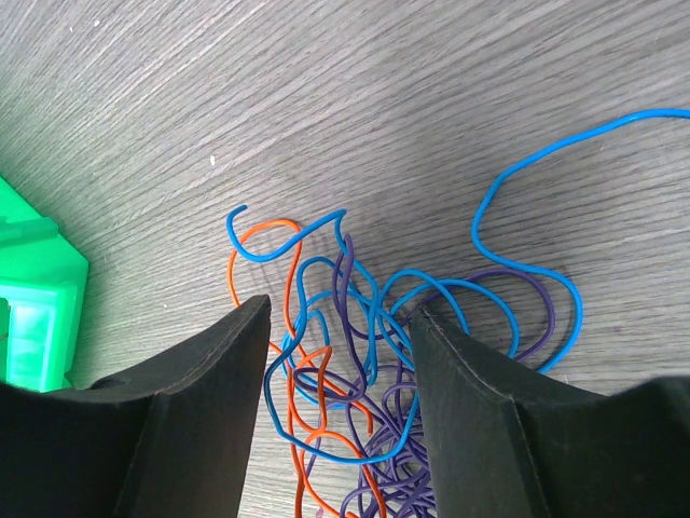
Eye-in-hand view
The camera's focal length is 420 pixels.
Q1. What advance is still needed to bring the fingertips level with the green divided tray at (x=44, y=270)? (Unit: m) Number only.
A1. 0.060

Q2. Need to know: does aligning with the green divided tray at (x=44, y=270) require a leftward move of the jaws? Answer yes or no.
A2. yes

